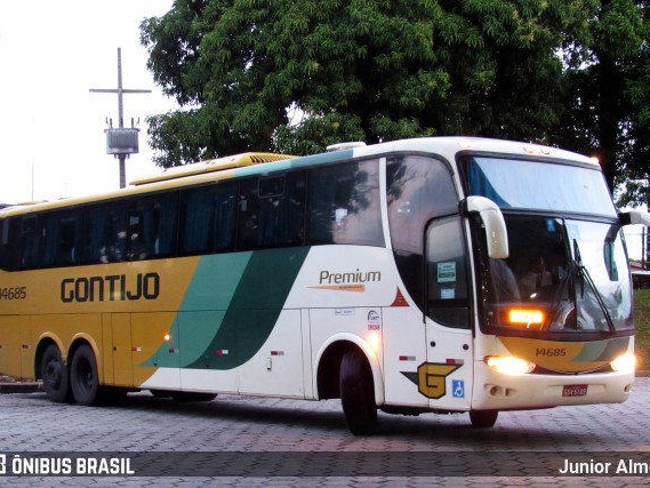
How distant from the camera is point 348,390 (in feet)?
42.6

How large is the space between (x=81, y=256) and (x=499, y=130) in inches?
485

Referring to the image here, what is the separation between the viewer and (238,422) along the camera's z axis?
15322mm

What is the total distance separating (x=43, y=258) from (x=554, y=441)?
1061 cm

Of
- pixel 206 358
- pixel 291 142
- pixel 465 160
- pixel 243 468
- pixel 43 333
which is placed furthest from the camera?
pixel 291 142

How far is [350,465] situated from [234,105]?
54.3 ft

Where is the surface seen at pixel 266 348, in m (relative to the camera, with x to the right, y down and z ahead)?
(-0.75, 1.33, 14.64)

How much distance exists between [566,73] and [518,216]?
17.8 meters

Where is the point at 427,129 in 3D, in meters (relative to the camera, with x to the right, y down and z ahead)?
(2.21, -2.45, 24.54)

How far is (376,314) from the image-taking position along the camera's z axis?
12.9m

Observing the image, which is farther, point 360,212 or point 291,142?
point 291,142

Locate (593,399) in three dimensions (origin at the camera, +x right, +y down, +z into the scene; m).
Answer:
(2.85, 1.65, 12.12)

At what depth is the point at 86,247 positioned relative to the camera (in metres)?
18.6

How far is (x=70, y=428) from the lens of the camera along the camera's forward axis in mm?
14184

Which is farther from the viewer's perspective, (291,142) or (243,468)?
(291,142)

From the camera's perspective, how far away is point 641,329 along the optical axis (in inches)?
1037

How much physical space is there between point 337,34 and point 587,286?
13.5 meters

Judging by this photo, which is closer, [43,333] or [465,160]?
[465,160]

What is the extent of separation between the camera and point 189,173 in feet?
54.6

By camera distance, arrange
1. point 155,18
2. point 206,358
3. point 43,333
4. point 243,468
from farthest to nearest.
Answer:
point 155,18 → point 43,333 → point 206,358 → point 243,468

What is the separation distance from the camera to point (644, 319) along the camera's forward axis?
89.2ft

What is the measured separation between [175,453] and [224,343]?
410cm

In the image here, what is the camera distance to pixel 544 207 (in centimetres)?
1232
